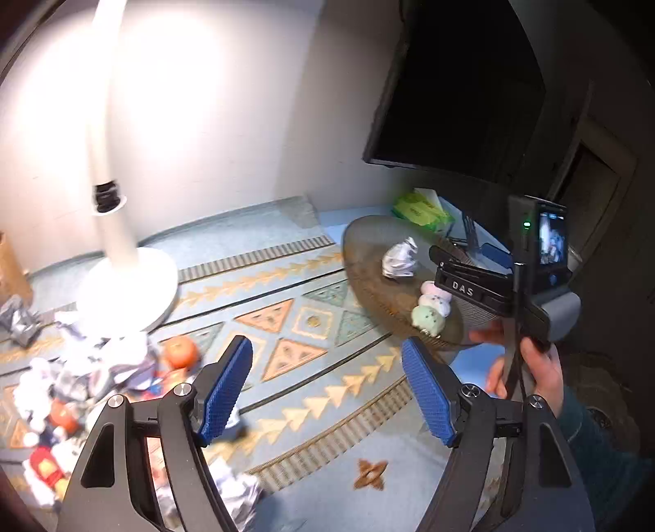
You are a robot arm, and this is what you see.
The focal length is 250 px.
Query: I'd like the distance from the camera to the spot at pixel 303,372. (in cm)
Result: In this image, the depth of the spot at pixel 303,372 is roughly 26.5 cm.
Query: How far is it from the spot at pixel 130,339 over to the spot at pixel 145,132 in cm?
Result: Between the spot at pixel 130,339 and the spot at pixel 145,132, the distance is 26.4 cm.
Query: Depth comparison between the spot at pixel 211,228 and the spot at pixel 311,186: which is farther?
Result: Out of the spot at pixel 211,228 and the spot at pixel 311,186, the one further from the camera is the spot at pixel 311,186.
Query: Which is nearer to us in this shot, the spot at pixel 145,132 or the spot at pixel 318,214?
Result: Comparing the spot at pixel 145,132 and the spot at pixel 318,214, the smaller distance from the camera belongs to the spot at pixel 145,132.
Query: Work out how much farther the spot at pixel 424,323 lies from the camera than the spot at pixel 130,339 does. (in cm)
Result: The difference in camera distance, the spot at pixel 424,323 minus the spot at pixel 130,339, is 11.8 cm.
